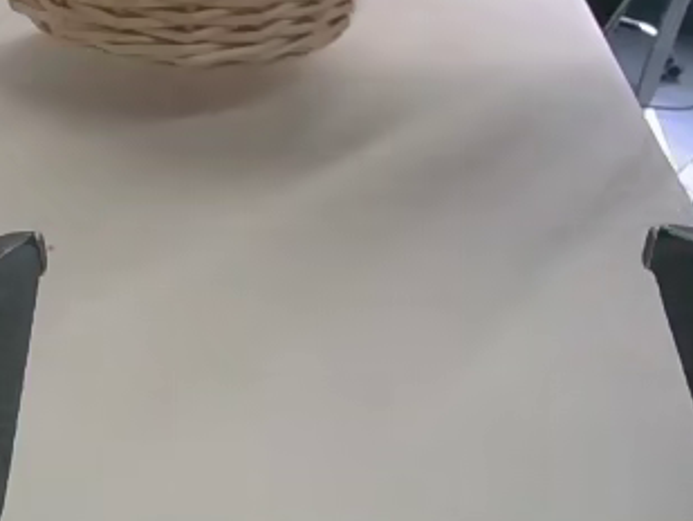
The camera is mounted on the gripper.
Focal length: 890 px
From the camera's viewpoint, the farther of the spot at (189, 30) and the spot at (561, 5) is the spot at (561, 5).
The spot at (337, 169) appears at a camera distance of 0.41 m.
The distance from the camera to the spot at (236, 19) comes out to 0.39 m.
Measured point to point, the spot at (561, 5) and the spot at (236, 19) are 0.35 m apart.
